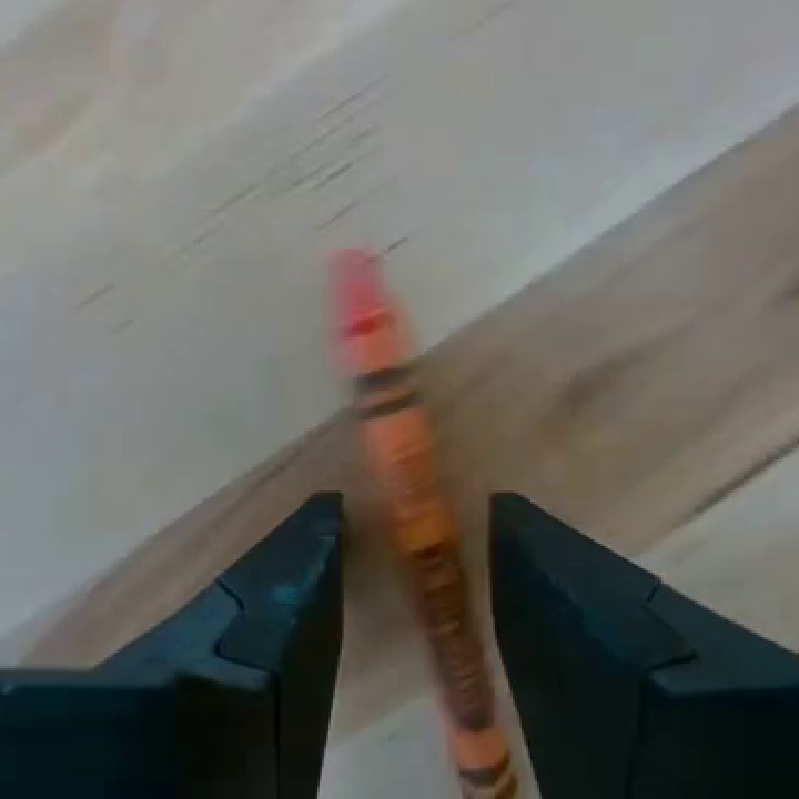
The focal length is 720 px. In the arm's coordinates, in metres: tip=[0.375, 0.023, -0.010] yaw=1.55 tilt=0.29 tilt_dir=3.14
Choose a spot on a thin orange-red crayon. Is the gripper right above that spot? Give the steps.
Thin orange-red crayon: pixel (402, 456)
Where the gripper would land: (423, 530)
Gap right in the image ≈ -0.003 m
Gap up in the image ≈ 0.012 m
Image right, in the arm's axes = (cos(yaw), sin(yaw)) = (cos(1.55), sin(1.55)) = (0.021, 1.000)
Image up, in the arm's axes = (-sin(yaw), cos(yaw)) = (-1.000, 0.021)
Move = gap right × image right + gap up × image up = -0.003 × (0.021, 1.000) + 0.012 × (-1.000, 0.021) = (-0.012, -0.003) m
Target = tip + move = (0.375, 0.023) + (-0.012, -0.003) = (0.363, 0.020) m
Length of the move = √((-0.012)² + (-0.003)²) = 0.012 m
Lined up (within 0.02 m)? 0.012 < 0.02, so yes
